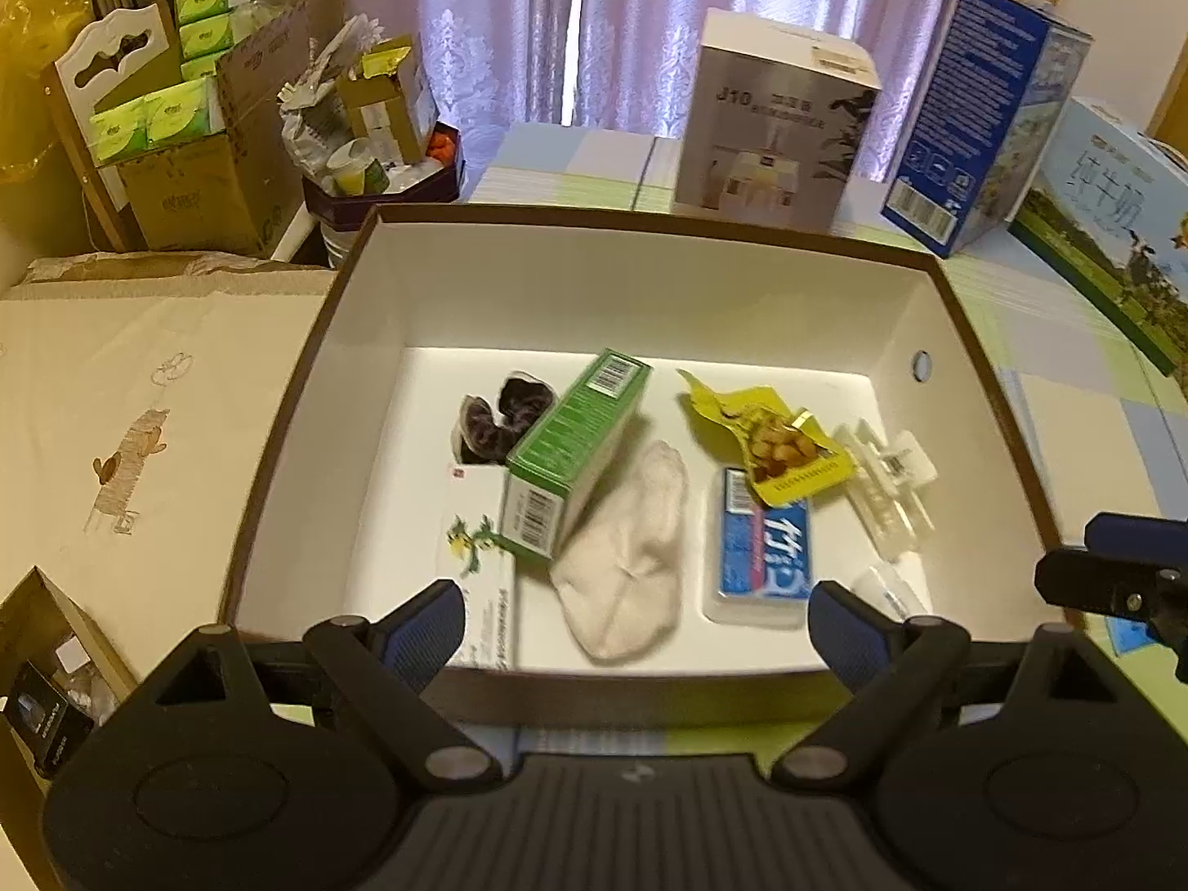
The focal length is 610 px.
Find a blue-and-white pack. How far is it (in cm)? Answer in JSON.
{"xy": [760, 551], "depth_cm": 29.6}
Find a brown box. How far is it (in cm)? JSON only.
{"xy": [229, 190], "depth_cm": 75.6}
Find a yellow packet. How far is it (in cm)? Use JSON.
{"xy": [792, 458], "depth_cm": 32.6}
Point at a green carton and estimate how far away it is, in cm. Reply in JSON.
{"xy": [556, 466], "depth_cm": 25.2}
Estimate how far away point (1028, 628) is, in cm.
23.1
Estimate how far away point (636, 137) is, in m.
0.59
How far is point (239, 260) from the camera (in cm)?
81.9
